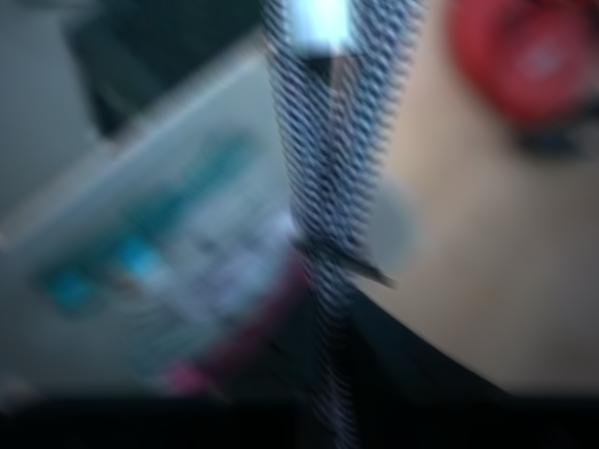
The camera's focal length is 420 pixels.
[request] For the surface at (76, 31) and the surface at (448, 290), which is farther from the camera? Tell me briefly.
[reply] The surface at (448, 290), I'd say.
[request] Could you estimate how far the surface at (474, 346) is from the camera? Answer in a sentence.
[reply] Its depth is about 13 in.
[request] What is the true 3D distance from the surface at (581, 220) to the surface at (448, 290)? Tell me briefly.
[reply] Best guess: 7 in.
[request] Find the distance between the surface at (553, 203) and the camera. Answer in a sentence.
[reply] That's 15 in.
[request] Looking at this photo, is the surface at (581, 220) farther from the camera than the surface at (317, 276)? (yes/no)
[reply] Yes
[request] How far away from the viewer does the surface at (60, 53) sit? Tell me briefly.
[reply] Roughly 10 in.
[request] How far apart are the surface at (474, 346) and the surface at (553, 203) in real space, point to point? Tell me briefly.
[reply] Estimated: 6 in.
